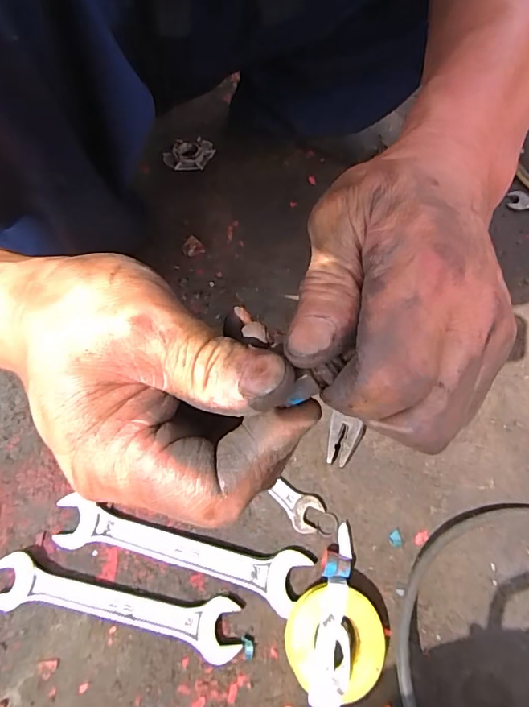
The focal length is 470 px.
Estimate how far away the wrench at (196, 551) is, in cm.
38.6
